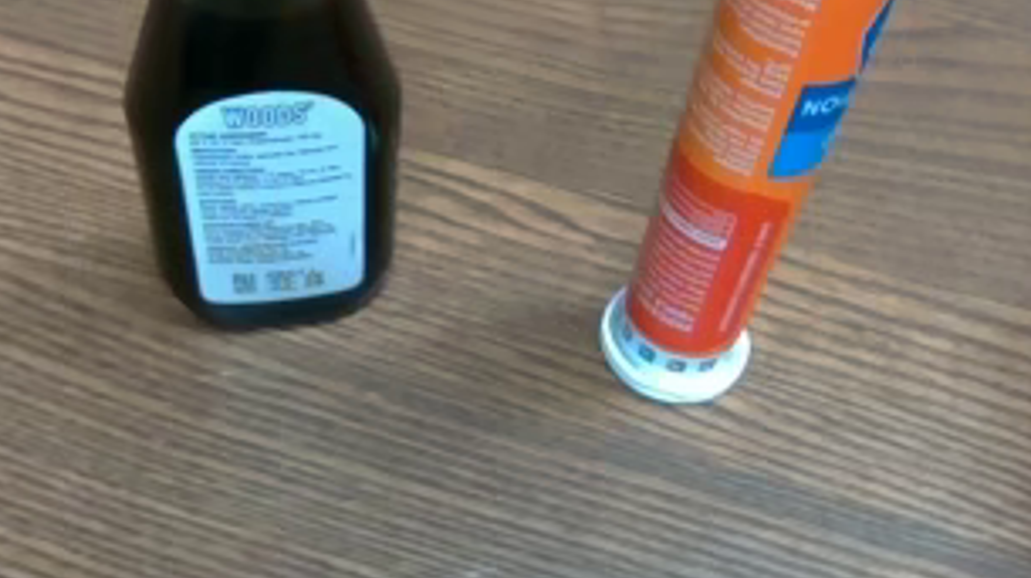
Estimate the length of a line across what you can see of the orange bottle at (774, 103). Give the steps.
Actual size: about 2.6 cm
Endpoints: (697, 71), (837, 130)
Size in pixels = sqrt((837 - 697)^2 + (130 - 71)^2) = 152 px
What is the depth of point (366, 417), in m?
0.237
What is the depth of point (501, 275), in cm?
26.4
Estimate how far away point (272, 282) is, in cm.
23.3
